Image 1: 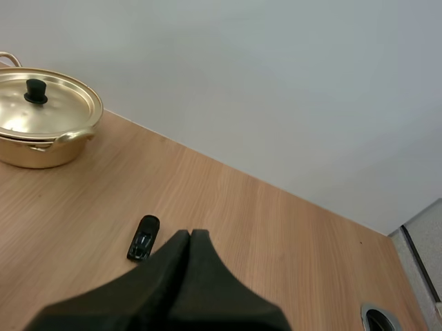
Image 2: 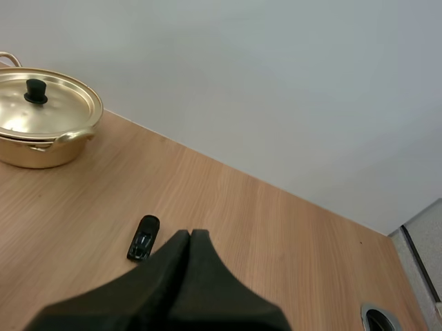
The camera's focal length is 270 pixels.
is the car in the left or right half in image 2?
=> Left.
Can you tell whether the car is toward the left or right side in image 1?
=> Left.
